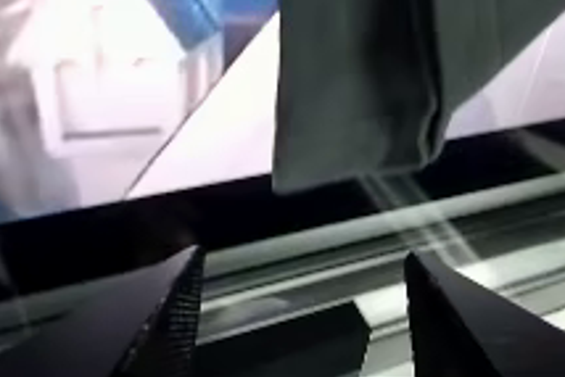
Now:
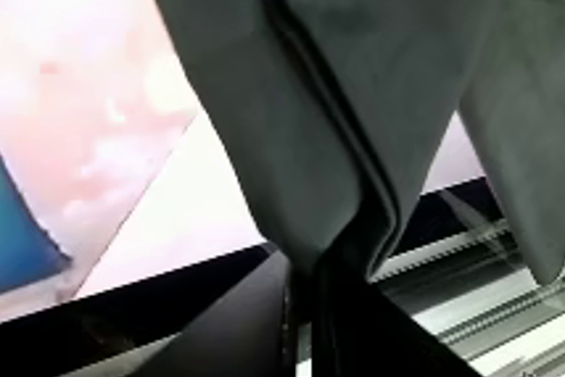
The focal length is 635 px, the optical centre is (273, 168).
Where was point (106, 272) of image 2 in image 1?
[187, 168]
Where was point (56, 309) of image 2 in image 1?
[131, 202]
